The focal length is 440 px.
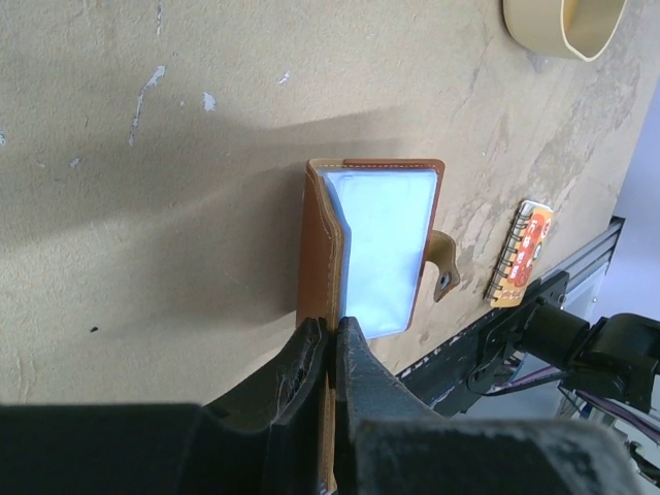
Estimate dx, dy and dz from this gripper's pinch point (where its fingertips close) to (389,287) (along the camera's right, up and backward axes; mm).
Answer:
(30, 6, -81)

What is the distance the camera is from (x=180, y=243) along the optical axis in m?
0.193

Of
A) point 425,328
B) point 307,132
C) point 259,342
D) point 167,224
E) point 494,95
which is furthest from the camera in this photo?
point 425,328

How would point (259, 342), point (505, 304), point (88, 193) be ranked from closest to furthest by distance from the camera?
1. point (88, 193)
2. point (259, 342)
3. point (505, 304)

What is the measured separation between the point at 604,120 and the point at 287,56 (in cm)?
43.0

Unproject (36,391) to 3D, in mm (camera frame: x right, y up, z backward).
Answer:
(-113, -56, -176)

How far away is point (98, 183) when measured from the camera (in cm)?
16.2

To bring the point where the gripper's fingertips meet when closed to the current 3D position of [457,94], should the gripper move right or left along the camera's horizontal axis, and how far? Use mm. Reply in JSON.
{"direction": "right", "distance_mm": 81}

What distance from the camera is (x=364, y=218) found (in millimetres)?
208

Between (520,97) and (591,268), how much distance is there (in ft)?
1.381

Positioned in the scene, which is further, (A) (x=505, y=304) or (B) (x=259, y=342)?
(A) (x=505, y=304)

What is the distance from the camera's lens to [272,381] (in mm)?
89

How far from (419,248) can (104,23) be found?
0.159 m

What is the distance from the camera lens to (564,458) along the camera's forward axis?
0.097ft

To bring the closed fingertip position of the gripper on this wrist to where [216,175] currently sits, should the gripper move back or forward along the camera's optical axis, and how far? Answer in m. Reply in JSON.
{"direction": "forward", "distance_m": 0.044}

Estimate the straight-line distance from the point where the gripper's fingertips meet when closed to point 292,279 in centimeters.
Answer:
10.0

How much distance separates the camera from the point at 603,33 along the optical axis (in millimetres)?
301

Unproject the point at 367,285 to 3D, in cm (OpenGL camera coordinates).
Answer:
(1.9, -1.9, -22.2)

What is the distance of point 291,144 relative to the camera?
0.211 metres

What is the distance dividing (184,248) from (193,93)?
0.209 feet

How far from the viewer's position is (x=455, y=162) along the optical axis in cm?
30.7

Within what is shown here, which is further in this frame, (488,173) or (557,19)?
(488,173)

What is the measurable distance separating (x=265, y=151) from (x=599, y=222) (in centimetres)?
58.0

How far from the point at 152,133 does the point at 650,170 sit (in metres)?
0.693

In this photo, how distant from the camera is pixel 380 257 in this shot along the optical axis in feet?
0.719

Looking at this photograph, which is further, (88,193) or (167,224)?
(167,224)

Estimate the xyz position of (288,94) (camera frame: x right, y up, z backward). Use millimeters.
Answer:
(-18, 68, -200)
